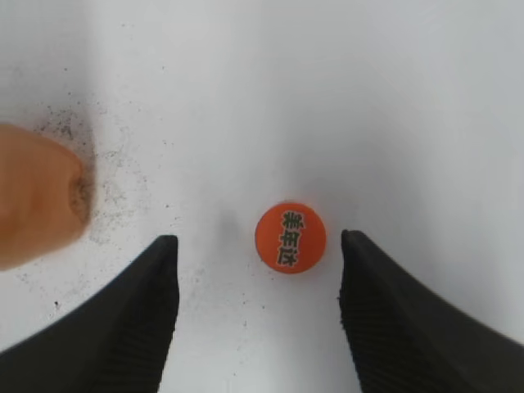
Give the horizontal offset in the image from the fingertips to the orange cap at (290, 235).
Right 0.5in
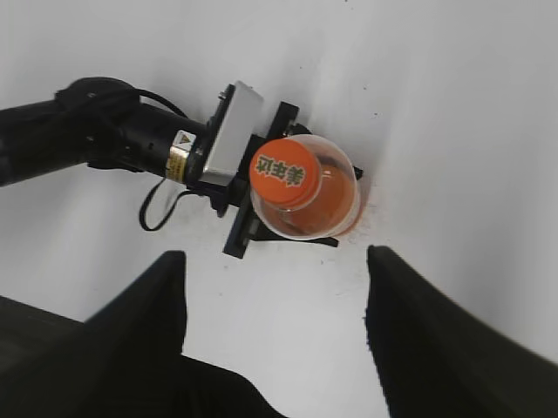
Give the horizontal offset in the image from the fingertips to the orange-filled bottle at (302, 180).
Right 0.5in
